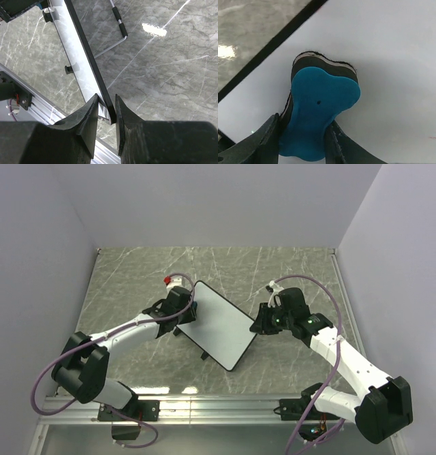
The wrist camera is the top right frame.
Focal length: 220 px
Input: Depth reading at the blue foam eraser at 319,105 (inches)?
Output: 4.6
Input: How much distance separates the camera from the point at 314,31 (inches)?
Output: 4.9
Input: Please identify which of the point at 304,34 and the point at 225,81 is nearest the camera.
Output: point at 304,34
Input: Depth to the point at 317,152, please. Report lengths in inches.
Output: 5.3
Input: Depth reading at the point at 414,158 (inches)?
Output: 6.5
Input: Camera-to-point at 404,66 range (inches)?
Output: 4.9
